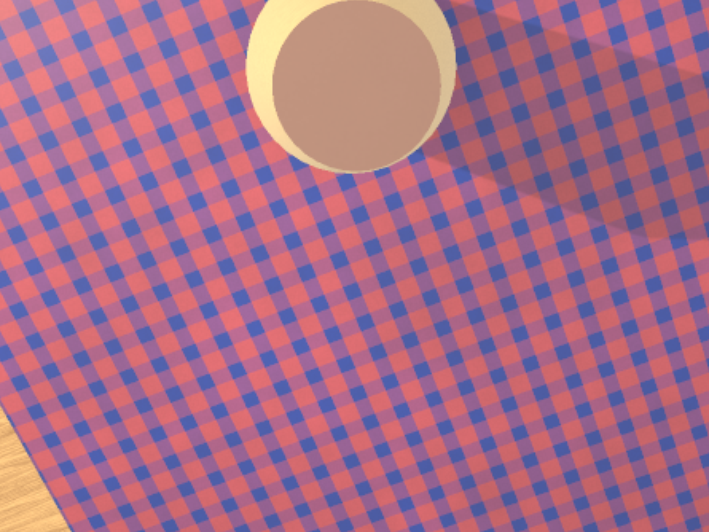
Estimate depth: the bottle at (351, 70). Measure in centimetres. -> About 15.4 cm
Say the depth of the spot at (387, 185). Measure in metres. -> About 0.301 m
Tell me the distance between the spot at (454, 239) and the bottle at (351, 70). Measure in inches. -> About 6.3 in
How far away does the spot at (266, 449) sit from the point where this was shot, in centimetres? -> About 32.9 cm
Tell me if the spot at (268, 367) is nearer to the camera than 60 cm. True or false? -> True
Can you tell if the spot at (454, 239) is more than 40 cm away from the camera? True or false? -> False
